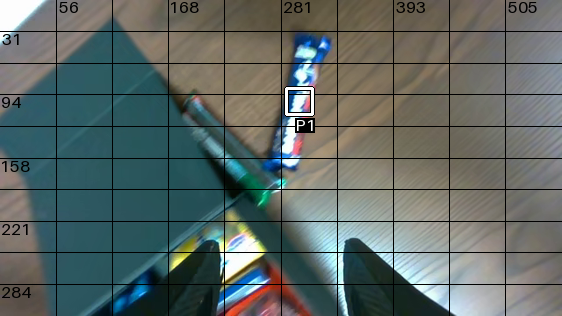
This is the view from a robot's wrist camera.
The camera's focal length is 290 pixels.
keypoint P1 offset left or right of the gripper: Right 19 millimeters
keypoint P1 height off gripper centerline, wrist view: Up 2 millimeters
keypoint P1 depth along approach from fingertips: 216 millimeters
